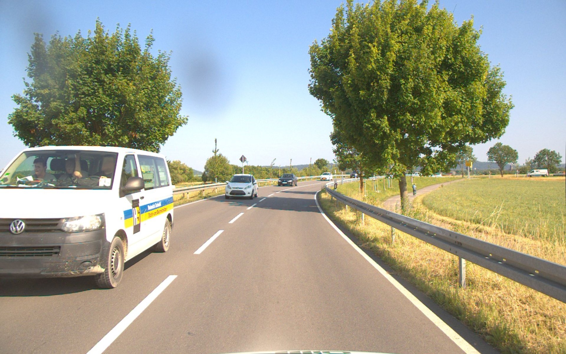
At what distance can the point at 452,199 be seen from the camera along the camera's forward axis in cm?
4981

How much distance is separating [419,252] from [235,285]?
13.5 feet

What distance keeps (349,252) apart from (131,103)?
13.8 meters

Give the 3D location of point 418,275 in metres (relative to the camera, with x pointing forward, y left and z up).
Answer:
(7.18, -1.97, -1.46)

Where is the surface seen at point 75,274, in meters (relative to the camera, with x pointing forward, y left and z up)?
(7.16, 3.19, -1.44)

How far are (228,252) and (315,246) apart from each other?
195 cm

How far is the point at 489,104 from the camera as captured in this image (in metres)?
21.0

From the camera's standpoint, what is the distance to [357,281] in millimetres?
6886

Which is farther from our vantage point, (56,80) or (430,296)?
(56,80)

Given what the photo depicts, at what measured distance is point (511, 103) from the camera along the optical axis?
2128 centimetres

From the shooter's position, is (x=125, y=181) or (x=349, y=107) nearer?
(x=125, y=181)

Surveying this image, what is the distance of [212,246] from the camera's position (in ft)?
33.3

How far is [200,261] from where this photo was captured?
839cm

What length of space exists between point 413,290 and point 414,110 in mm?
13335

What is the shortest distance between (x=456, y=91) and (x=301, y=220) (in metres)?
8.90

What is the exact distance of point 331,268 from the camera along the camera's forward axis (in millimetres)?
7908

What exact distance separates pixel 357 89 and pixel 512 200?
30.9 m

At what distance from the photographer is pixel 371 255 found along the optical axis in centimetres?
937

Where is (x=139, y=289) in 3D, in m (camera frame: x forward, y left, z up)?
(6.29, 1.96, -1.45)

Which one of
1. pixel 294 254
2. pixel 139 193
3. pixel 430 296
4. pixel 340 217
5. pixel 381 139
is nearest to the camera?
pixel 430 296

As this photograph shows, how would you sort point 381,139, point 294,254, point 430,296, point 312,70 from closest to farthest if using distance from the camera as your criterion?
point 430,296
point 294,254
point 381,139
point 312,70

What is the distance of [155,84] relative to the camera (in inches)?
891

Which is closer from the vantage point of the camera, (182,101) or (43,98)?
(43,98)
